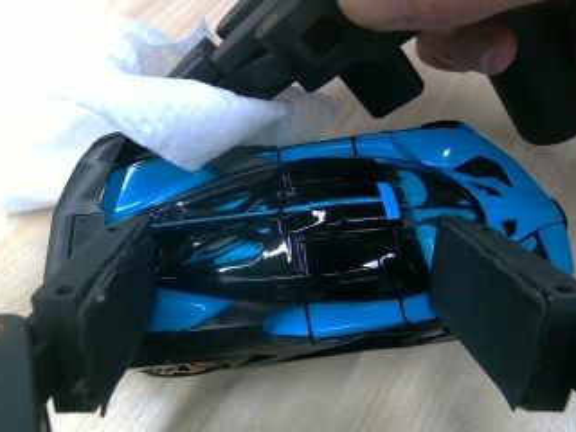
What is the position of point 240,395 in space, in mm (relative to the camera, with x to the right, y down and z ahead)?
(-14, 52, 113)

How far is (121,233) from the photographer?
0.266 feet

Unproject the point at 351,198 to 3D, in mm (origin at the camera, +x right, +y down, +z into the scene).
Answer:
(18, -5, 113)

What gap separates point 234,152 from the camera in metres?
0.12

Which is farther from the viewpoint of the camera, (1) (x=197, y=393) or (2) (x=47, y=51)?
(2) (x=47, y=51)

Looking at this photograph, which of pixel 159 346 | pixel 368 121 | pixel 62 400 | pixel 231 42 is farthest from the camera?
pixel 368 121

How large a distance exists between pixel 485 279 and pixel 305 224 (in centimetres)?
4.3

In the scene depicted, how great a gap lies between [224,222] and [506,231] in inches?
2.83

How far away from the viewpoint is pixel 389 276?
99mm

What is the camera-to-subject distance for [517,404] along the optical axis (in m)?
0.07

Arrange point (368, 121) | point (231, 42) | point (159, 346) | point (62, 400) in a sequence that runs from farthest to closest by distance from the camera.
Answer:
point (368, 121) > point (231, 42) > point (159, 346) > point (62, 400)

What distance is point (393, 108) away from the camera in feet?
0.43

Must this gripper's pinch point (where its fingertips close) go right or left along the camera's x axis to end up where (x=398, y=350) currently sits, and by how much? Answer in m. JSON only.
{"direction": "right", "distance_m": 0.034}

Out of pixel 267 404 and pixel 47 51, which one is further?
pixel 47 51

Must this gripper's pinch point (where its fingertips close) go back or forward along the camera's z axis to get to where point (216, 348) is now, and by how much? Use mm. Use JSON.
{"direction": "back", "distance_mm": 24}

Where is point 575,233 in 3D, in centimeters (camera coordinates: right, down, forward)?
(10.2, 0.6, 14.7)

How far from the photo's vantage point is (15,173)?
0.477 feet

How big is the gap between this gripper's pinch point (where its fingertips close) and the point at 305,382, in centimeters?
4.2

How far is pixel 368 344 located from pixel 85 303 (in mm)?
77

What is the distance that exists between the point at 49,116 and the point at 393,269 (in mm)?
154

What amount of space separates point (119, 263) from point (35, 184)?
3.91 inches

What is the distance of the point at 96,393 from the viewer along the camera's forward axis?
63 mm

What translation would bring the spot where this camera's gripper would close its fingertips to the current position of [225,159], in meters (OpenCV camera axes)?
(-0.020, -0.025, 0.007)

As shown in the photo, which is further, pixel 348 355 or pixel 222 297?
pixel 348 355

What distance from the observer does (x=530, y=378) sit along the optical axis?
2.60 inches

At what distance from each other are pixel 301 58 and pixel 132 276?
0.213 feet

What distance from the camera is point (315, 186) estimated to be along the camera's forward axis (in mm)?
115
